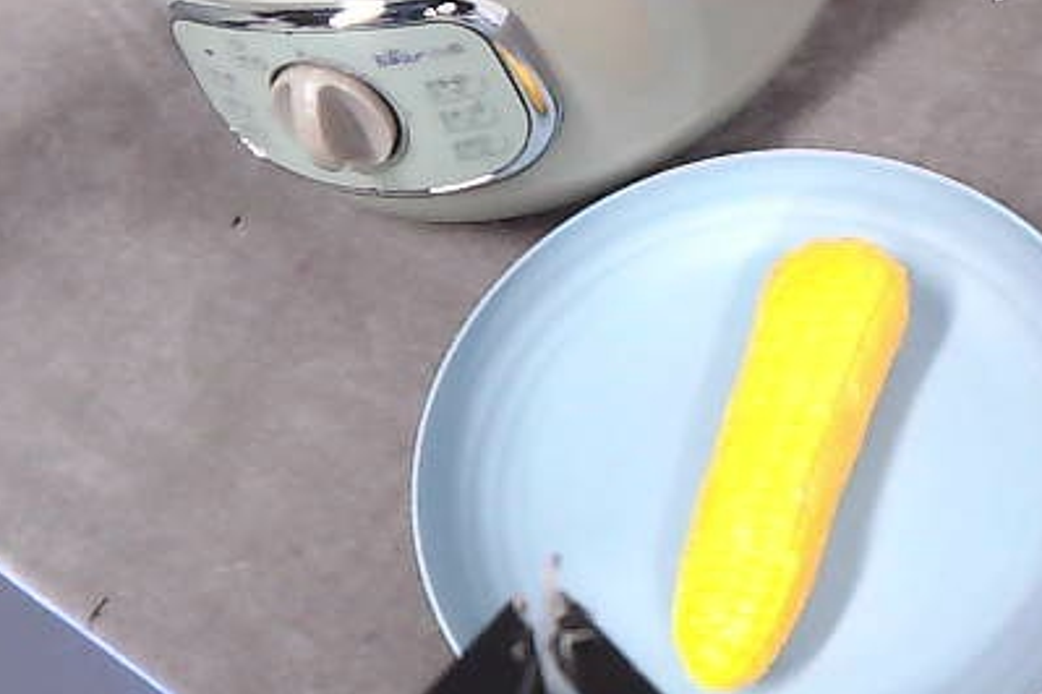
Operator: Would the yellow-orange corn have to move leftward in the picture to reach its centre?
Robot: yes
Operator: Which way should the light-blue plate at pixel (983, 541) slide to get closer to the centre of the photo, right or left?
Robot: left
